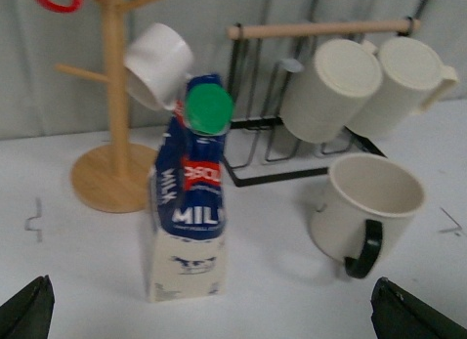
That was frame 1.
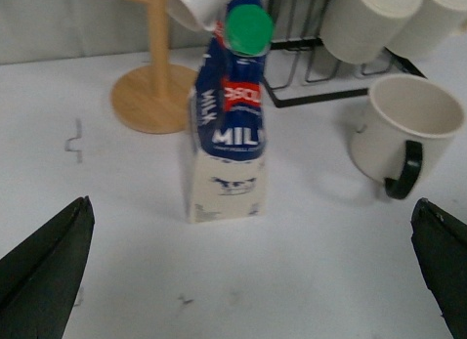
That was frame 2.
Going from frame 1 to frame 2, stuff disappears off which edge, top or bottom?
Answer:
top
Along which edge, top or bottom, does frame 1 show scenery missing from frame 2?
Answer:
top
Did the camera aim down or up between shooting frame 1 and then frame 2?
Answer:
down
